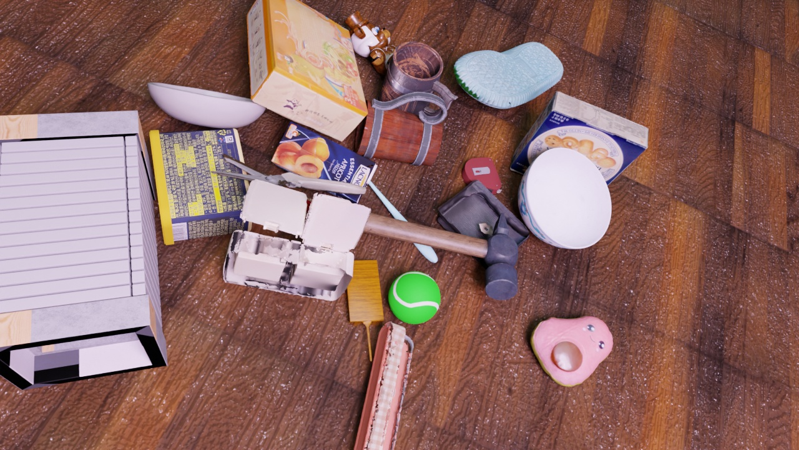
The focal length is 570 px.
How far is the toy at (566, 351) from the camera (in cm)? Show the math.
Opposite edges: (530, 345), (613, 345)
True size ≈ 10.7 cm
Size in pixels = 613 - 530 = 83 px
Depth = focal length * true size / size in pixels = 570 * 10.7 / 83 = 73.5 cm
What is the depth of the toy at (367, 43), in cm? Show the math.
Opposite edges: (346, 18), (389, 57)
True size ≈ 9.1 cm
Size in pixels = sqrt((389 - 346)^2 + (57 - 18)^2) = 58 px
Depth = focal length * true size / size in pixels = 570 * 9.1 / 58 = 89.4 cm
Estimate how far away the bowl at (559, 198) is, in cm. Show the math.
Opposite edges: (563, 147), (563, 248)
True size ≈ 14.5 cm
Size in pixels = 248 - 147 = 101 px
Depth = focal length * true size / size in pixels = 570 * 14.5 / 101 = 81.8 cm
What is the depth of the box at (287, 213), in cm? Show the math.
Opposite edges: (231, 235), (353, 261)
True size ≈ 14.1 cm
Size in pixels = sqrt((353 - 231)^2 + (261 - 235)^2) = 125 px
Depth = focal length * true size / size in pixels = 570 * 14.1 / 125 = 64.3 cm
